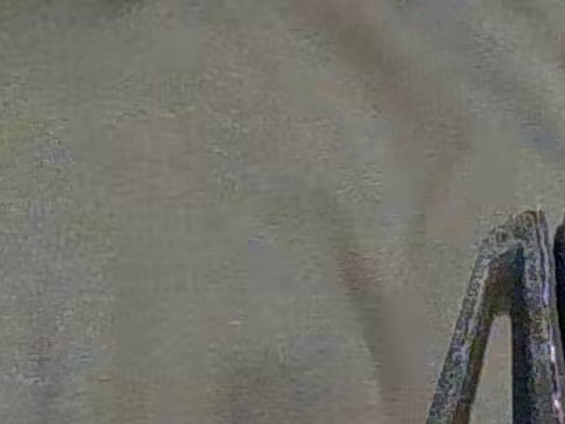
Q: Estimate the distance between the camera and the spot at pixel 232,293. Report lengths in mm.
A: 186mm.
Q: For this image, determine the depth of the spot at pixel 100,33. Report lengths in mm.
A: 173mm.
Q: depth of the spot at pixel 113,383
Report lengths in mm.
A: 178mm.
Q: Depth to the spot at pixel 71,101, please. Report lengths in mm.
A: 172mm.
